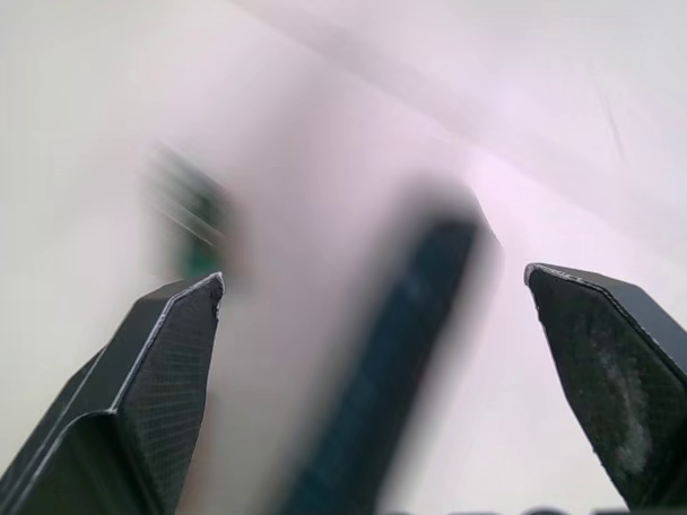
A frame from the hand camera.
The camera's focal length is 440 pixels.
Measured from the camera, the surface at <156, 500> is 66 mm away.
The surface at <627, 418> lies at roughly 70 mm from the camera.
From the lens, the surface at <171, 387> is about 73 mm away.
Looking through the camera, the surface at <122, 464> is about 61 mm away.
